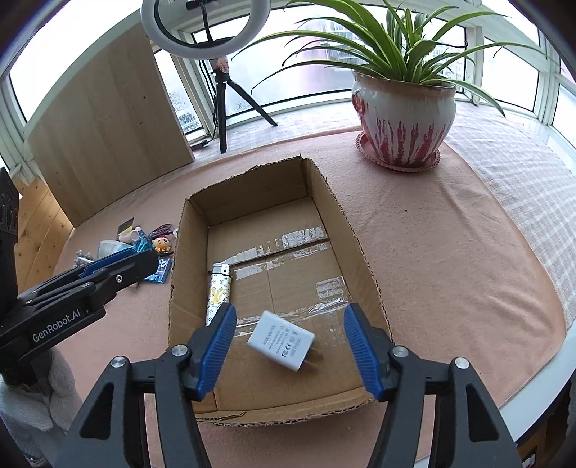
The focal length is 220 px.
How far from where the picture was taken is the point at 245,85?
0.465m

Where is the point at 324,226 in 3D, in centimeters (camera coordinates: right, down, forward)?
(4.3, -2.8, 26.3)

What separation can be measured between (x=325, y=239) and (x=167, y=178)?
0.426 m

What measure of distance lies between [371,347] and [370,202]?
238mm

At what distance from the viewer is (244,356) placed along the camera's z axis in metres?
0.199

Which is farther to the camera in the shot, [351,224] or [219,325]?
[351,224]

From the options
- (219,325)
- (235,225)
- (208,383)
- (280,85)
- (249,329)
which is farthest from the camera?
(280,85)

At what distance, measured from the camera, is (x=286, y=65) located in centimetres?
43.3

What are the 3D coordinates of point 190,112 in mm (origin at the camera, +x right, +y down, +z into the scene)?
(-276, -385, 493)

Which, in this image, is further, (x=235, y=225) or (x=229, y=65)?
(x=229, y=65)

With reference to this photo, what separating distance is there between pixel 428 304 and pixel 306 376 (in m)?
0.141

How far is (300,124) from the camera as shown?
46.0 centimetres

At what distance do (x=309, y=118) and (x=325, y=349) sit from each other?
50.2cm

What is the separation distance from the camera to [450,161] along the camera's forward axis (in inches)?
11.64

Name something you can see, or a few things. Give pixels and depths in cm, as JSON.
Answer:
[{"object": "white AC adapter", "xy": [281, 340], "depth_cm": 17.1}, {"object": "patterned lighter", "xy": [216, 292], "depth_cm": 23.3}, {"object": "potted plant", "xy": [403, 118], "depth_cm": 21.5}, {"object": "open cardboard box", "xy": [345, 223], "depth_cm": 19.0}]

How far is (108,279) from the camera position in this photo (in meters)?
0.111

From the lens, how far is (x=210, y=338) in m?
0.082

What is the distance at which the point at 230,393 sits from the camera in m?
0.179
